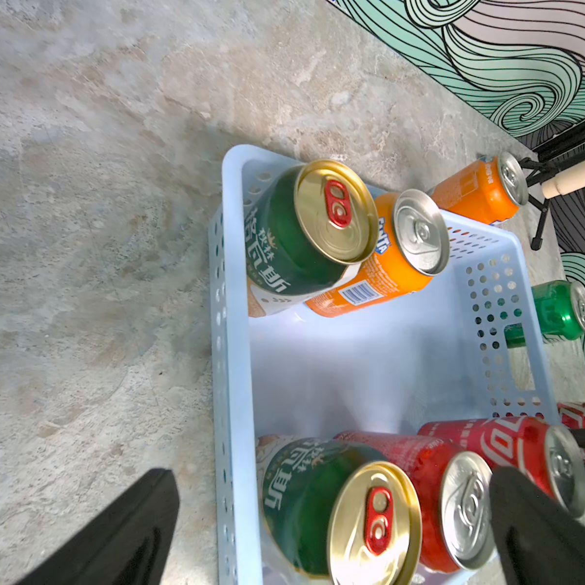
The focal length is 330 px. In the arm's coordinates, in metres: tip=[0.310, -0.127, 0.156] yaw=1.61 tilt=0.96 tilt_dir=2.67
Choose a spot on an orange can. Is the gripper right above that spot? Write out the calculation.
Orange can: pixel (485, 191)
Spot straight below the gripper: (244, 460)
Gap right in the picture: about 0.218 m
Gap up in the picture: about 0.212 m
Picture right, in the arm's axes = (cos(yaw), sin(yaw)) = (cos(1.61), sin(1.61)) = (-0.039, 0.999)
Picture up, in the arm's axes = (-sin(yaw), cos(yaw)) = (-0.999, -0.039)
Move = gap right * picture right + gap up * picture up = 0.218 * (-0.039, 0.999) + 0.212 * (-0.999, -0.039) = (-0.220, 0.210) m
New position = tip + move = (0.310, -0.127) + (-0.220, 0.210) = (0.090, 0.083) m
Distance to move = sqrt((-0.220)^2 + 0.210^2) = 0.304 m
Lined up (within 0.02 m)? 0.304 >= 0.02, so no
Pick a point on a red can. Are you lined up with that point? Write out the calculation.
Red can: pixel (450, 476)
Spot straight below the gripper: (244, 460)
Gap right in the picture: about 0.107 m
Gap up in the picture: about -0.012 m
Picture right, in the arm's axes = (cos(yaw), sin(yaw)) = (cos(1.61), sin(1.61)) = (-0.039, 0.999)
Picture up, in the arm's axes = (-sin(yaw), cos(yaw)) = (-0.999, -0.039)
Move = gap right * picture right + gap up * picture up = 0.107 * (-0.039, 0.999) + (-0.012) * (-0.999, -0.039) = (0.008, 0.107) m
New position = tip + move = (0.310, -0.127) + (0.008, 0.107) = (0.318, -0.020) m
Distance to move = sqrt(0.008^2 + 0.107^2) = 0.107 m
Lined up (within 0.02 m)? 0.107 >= 0.02, so no
